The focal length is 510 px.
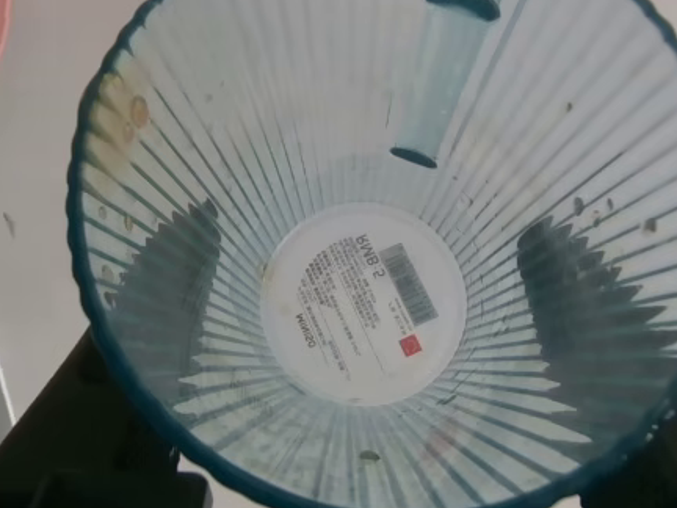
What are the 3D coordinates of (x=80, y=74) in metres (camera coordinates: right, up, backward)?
(-0.166, 0.115, -0.320)

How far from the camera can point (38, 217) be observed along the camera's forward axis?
14.99 inches

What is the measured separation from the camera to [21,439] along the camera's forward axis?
0.227ft

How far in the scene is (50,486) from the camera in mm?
64

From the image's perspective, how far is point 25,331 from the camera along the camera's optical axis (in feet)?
1.493

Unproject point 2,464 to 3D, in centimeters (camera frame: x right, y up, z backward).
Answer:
(-4.5, -2.8, -6.6)

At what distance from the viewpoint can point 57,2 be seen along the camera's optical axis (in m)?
0.295

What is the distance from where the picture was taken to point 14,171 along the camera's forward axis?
0.356 m

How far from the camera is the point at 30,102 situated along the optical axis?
0.328 metres

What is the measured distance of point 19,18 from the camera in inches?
11.75

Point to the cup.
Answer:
[397, 250]
